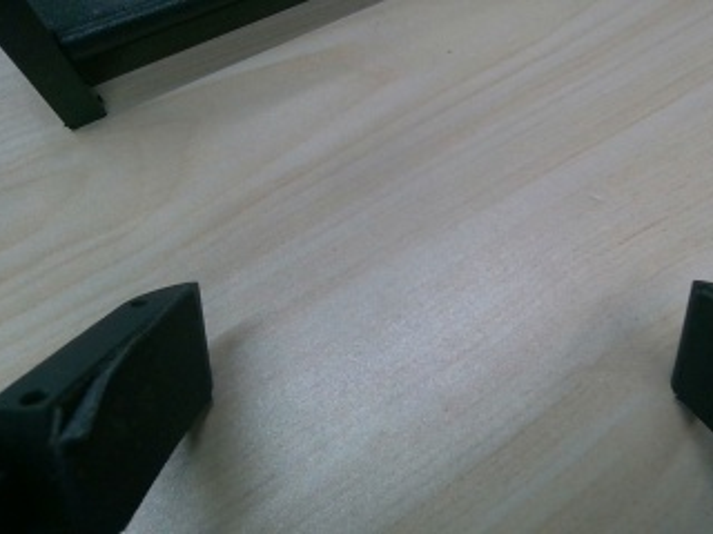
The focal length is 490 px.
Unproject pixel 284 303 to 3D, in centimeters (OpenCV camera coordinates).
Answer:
(-2.1, 1.1, 14.7)

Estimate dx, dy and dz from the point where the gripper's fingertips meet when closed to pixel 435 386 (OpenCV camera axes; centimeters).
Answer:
(0.4, 2.5, 2.0)

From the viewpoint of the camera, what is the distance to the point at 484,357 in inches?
5.32

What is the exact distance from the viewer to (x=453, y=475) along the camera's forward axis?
12.3 centimetres

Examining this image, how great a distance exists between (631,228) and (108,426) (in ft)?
0.495

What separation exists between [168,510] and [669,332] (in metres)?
0.137

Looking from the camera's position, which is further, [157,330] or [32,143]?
[32,143]

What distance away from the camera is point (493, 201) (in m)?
0.157

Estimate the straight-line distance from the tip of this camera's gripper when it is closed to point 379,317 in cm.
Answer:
3.3

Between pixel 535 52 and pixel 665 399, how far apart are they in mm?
136

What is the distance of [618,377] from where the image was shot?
12.9cm

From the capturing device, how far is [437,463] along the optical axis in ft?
0.407

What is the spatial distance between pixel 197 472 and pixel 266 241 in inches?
2.88

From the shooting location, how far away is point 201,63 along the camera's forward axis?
19.3 cm

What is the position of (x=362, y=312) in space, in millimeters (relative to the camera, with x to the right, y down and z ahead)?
(2, 14, 144)

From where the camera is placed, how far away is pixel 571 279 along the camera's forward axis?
0.470 feet

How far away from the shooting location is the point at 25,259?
0.528 ft

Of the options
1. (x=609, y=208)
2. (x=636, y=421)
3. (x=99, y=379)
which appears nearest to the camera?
(x=99, y=379)

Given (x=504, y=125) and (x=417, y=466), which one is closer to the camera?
(x=417, y=466)

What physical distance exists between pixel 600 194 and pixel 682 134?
0.142 ft

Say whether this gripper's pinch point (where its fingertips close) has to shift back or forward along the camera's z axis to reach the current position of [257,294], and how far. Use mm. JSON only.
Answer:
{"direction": "forward", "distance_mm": 30}

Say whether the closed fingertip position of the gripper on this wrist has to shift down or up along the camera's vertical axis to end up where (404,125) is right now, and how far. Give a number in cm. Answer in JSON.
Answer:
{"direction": "up", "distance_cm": 5.8}

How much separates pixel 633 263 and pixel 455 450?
8.0 cm

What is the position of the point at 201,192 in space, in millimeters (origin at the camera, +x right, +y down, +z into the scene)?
(-52, -25, 166)

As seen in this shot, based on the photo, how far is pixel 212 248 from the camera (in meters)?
0.153

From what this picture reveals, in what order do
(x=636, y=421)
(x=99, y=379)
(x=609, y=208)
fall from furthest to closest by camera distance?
(x=609, y=208) → (x=636, y=421) → (x=99, y=379)

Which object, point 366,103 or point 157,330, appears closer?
point 157,330
